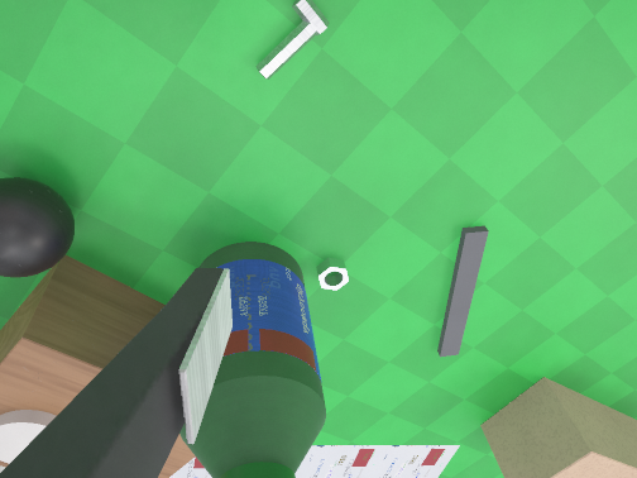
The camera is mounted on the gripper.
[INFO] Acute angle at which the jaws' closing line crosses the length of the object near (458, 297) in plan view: 89°
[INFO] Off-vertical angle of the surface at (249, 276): 0°
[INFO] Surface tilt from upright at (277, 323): 0°
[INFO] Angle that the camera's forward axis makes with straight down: 37°
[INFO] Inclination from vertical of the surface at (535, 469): 0°
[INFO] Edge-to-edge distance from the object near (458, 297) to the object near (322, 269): 6.6 cm
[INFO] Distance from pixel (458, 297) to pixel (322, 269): 9.1 cm
